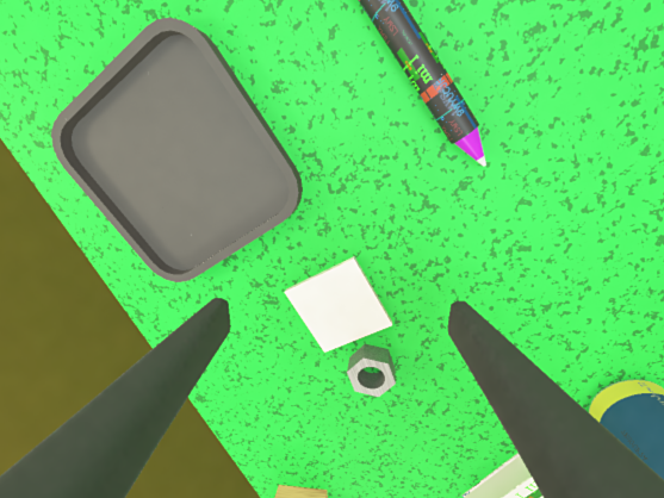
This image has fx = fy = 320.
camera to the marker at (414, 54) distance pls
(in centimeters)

16 cm.

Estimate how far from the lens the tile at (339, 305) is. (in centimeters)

23 cm.

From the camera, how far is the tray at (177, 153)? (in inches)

8 in.

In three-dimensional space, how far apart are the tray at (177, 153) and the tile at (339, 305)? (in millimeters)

150 mm.

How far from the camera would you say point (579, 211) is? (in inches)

7 in.

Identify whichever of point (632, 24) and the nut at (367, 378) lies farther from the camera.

The nut at (367, 378).

